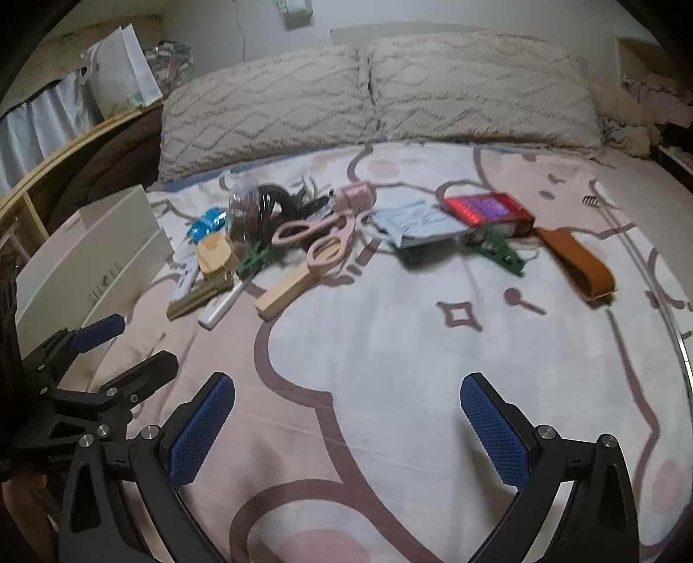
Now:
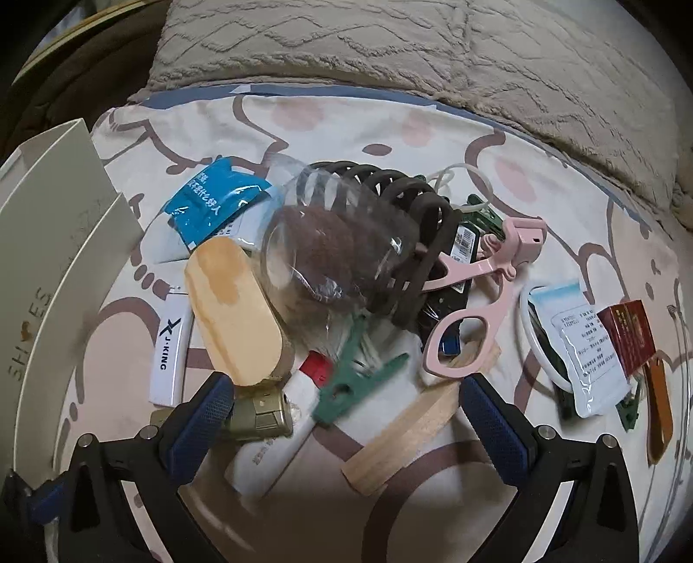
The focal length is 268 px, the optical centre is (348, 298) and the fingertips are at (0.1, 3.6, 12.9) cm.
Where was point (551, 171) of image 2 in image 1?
[413, 153]
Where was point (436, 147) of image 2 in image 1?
[330, 171]
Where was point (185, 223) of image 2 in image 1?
[197, 234]
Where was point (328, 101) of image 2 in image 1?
[270, 167]
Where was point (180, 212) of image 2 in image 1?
[195, 231]
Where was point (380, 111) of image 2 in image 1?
[298, 163]
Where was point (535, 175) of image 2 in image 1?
[400, 160]
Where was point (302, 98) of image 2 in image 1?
[257, 170]
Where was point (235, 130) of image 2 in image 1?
[222, 195]
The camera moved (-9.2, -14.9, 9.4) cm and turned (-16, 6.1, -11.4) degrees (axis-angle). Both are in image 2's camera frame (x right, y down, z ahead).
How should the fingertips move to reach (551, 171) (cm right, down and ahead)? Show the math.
Match in image 1: (413, 153)
Lens distortion: too large to triangulate
Depth by eye ≈ 18.1 cm
Right of the camera ≈ 19.6 cm
Down from the camera ≈ -12.2 cm
From the fingertips = (right, down, depth) - fingertips = (19.6, -12.2, 18.1) - (0.1, 3.6, 12.9) = (19.5, -15.8, 5.2) cm
Between the fingers? no
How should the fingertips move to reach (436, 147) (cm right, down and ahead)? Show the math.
Match in image 1: (330, 171)
Lens distortion: too large to triangulate
Depth by eye ≈ 19.8 cm
Right of the camera ≈ 7.7 cm
Down from the camera ≈ -13.2 cm
From the fingertips = (right, down, depth) - fingertips = (7.7, -13.2, 19.8) - (0.1, 3.6, 12.9) = (7.6, -16.8, 6.9) cm
Between the fingers? no
